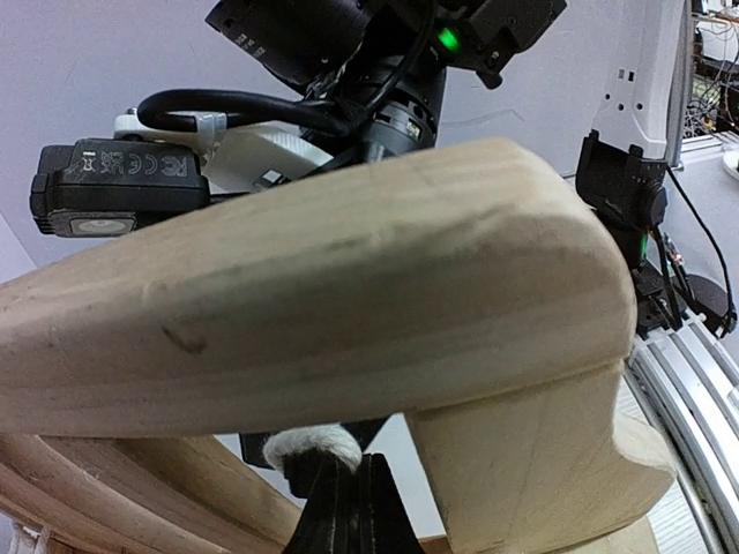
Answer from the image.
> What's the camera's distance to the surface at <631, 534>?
134 millimeters.
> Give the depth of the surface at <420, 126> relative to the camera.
157 millimeters.
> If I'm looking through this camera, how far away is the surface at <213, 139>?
109 millimeters.
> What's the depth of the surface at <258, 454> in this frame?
129 millimeters.
